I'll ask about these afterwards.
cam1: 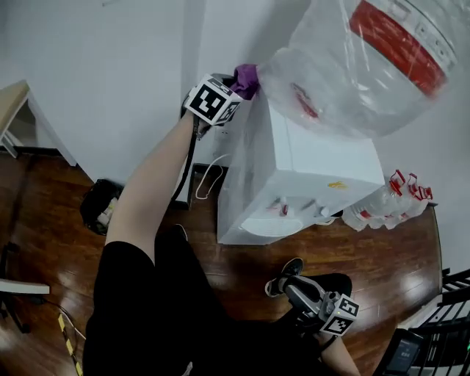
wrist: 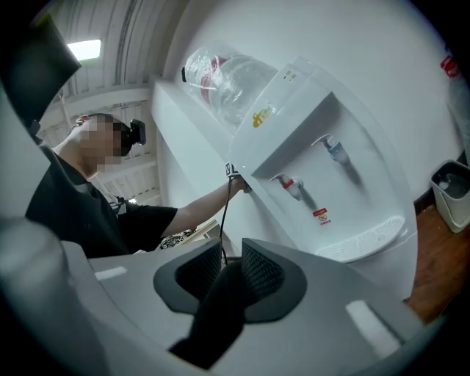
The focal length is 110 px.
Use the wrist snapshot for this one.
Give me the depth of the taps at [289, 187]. 20.3 cm
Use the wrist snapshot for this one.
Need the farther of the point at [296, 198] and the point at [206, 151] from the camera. the point at [206, 151]
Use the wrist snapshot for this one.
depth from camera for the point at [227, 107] 29.3 cm
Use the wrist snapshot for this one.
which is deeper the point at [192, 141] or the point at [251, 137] the point at [192, 141]
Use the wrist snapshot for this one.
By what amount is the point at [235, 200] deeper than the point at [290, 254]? 58.7 cm
